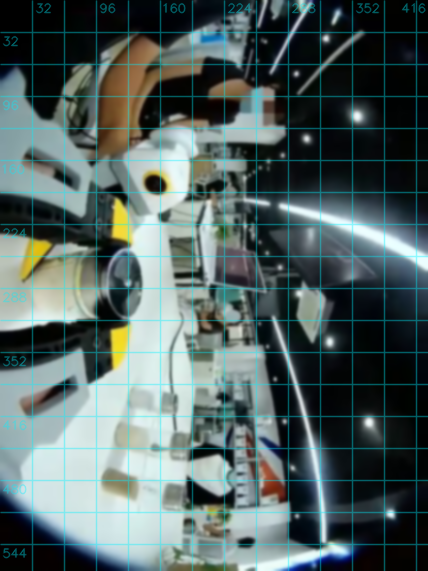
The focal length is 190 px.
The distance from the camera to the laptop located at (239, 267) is 0.85m.
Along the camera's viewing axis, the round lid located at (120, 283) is 0.10m out.
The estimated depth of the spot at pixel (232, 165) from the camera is 5.47m.
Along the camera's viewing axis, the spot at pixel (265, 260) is 5.35m out.
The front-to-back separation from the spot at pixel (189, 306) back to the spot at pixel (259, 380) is 2.73m.
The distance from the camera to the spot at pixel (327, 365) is 2.80m.
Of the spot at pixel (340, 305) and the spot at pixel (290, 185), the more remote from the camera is the spot at pixel (290, 185).
